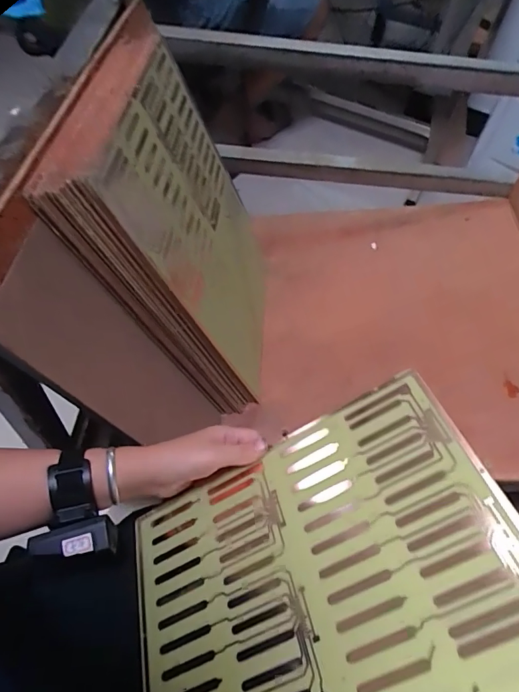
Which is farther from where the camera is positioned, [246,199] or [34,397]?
[246,199]

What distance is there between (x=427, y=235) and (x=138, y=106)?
0.614 metres

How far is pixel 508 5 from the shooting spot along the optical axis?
1435mm

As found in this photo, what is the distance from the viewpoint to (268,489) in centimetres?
42.0

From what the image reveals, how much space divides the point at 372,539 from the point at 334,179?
768 mm

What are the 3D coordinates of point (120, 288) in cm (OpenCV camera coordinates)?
(-15.7, -6.5, 50.1)

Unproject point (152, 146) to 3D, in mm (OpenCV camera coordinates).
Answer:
(-127, -237, 525)

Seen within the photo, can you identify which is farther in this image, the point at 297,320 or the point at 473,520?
the point at 297,320

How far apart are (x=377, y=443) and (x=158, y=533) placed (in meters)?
0.241

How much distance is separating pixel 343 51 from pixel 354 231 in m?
0.320

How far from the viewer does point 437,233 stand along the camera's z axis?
88.7 cm

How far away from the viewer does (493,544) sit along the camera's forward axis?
0.306 meters

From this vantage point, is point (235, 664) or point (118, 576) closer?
point (235, 664)

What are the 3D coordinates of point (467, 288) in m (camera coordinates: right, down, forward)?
(0.380, -0.105, 0.806)

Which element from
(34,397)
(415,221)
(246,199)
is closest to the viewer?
(34,397)

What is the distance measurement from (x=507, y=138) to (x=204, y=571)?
1.691 m

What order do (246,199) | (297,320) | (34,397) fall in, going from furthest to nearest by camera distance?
(246,199), (297,320), (34,397)

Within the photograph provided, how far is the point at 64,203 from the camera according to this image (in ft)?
1.340

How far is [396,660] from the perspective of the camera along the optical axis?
0.975ft

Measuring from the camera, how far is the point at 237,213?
0.827 m

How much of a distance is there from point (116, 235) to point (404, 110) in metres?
1.619

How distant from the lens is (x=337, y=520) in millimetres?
371

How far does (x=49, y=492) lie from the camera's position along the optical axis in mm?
397
